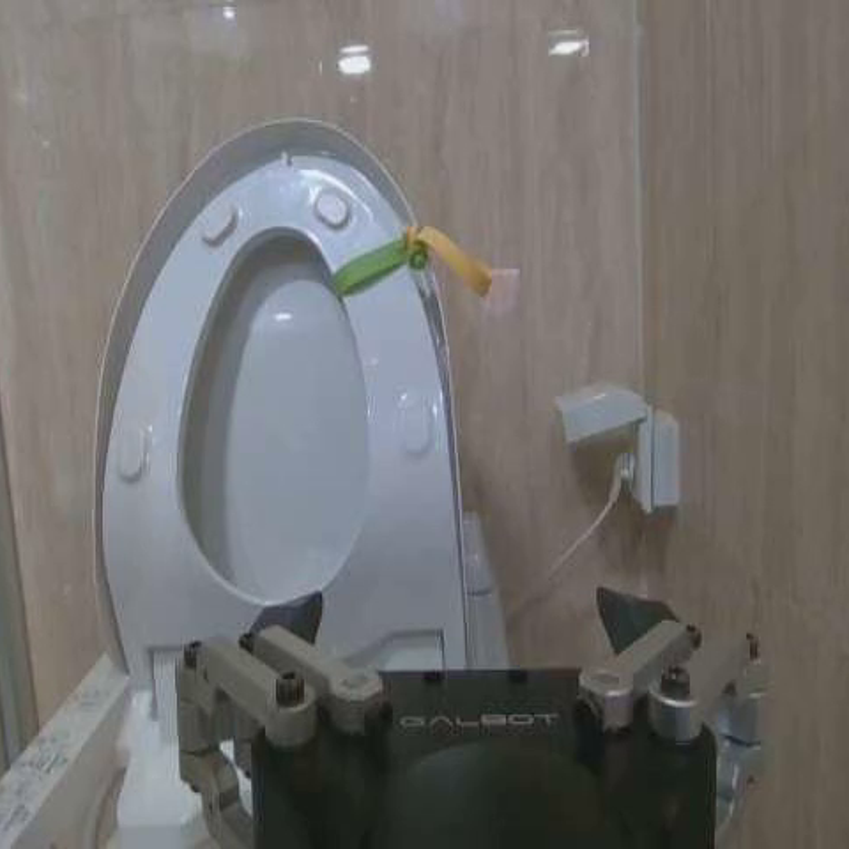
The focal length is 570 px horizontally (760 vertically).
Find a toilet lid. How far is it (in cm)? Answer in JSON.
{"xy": [276, 434], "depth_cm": 64.8}
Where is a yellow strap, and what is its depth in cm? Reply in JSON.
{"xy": [421, 237], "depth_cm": 57.9}
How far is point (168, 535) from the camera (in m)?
0.582
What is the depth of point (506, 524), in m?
0.937
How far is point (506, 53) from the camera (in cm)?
87.5
